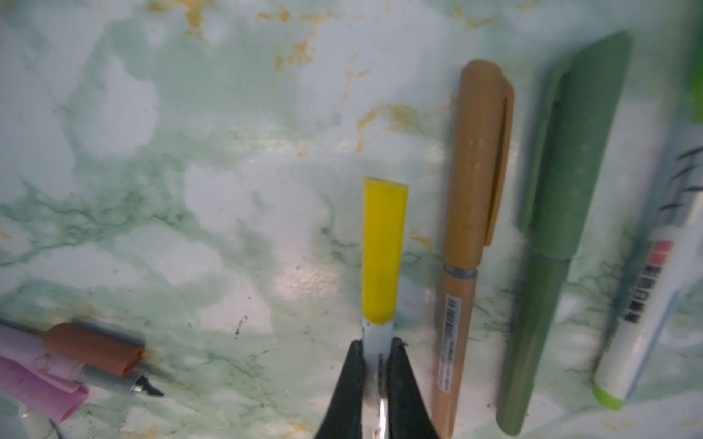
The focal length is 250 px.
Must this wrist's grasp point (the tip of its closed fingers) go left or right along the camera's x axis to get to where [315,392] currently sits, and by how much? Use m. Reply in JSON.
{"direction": "left", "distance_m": 0.027}

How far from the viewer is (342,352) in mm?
112

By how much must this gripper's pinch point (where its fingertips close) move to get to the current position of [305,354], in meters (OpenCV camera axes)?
(-0.030, 0.011, 0.020)

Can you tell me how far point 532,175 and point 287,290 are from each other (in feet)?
0.329

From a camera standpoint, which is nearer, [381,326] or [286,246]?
[381,326]

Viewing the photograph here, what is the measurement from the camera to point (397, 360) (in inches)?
3.06

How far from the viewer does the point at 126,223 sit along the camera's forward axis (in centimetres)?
10.3

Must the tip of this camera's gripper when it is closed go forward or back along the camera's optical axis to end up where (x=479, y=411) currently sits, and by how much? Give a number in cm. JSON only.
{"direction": "forward", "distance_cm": 2.0}

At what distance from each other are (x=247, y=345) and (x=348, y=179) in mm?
91

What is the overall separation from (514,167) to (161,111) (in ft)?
0.412

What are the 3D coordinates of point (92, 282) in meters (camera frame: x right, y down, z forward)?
(-0.130, 0.030, 0.114)

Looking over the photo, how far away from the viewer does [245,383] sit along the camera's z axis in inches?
4.85

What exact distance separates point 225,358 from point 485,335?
0.121 m

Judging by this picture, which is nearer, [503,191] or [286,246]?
[503,191]

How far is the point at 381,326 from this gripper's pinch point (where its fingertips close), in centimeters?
2.8

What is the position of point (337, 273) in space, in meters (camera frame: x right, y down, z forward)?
(-0.014, 0.023, 0.100)

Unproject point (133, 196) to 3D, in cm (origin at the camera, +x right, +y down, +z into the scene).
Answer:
(-9.7, -0.7, 9.9)

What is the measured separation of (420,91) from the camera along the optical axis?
0.079 metres

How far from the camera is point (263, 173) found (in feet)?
0.299

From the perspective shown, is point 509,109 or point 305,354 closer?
point 509,109

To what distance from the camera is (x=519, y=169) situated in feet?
0.269

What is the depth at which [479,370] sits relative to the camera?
107mm

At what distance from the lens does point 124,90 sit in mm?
87

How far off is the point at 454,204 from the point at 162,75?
10.8cm

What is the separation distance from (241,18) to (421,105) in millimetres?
63
